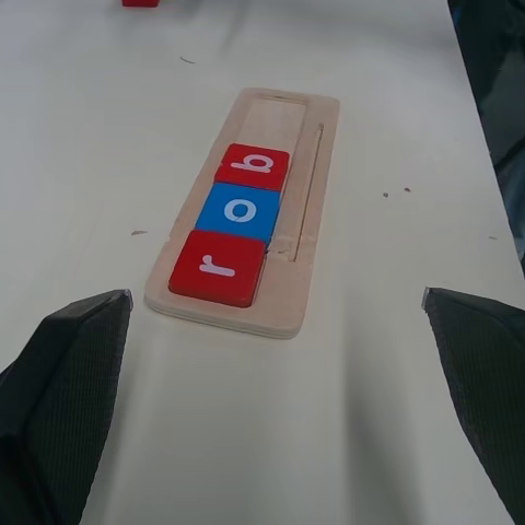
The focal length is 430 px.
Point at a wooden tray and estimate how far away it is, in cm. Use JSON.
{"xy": [293, 123], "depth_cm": 25.8}
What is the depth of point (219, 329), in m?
0.167
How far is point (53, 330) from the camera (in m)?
0.074
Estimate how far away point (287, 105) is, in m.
0.271
